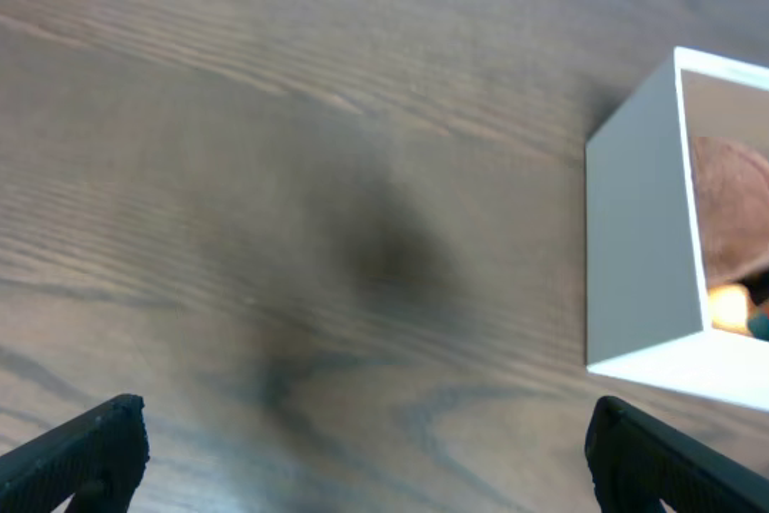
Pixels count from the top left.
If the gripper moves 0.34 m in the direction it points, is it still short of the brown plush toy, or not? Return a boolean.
false

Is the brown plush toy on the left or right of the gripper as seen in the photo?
right

